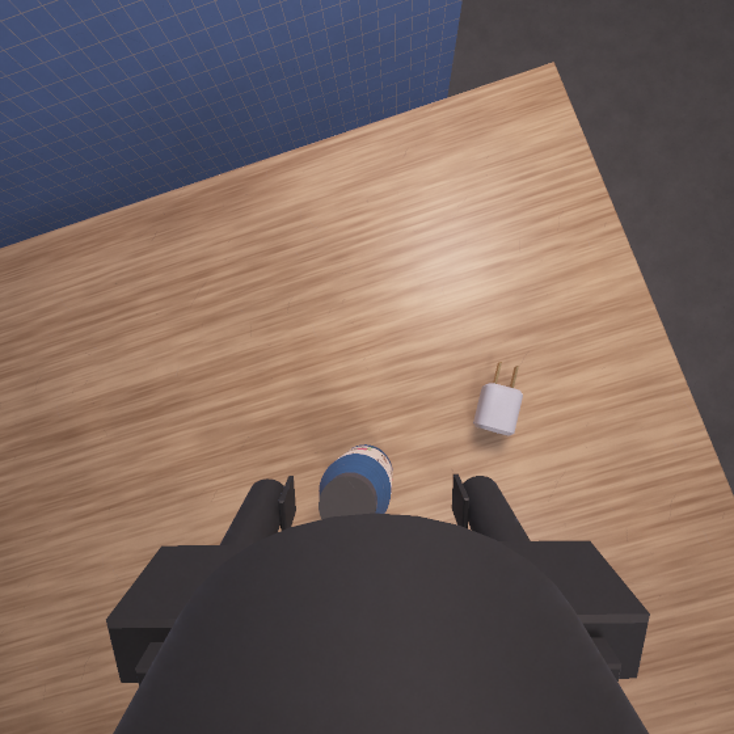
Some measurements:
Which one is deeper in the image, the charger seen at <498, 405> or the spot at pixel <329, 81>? spot at pixel <329, 81>
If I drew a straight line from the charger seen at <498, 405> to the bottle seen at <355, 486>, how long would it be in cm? 13.1
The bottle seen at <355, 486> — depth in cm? 19.5
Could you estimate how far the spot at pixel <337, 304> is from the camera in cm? 31.7
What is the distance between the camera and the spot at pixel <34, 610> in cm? 30.9
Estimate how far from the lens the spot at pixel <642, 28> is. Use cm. 108.9
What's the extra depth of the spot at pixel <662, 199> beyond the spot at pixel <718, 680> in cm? 76.6
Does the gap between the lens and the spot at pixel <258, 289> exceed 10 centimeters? yes
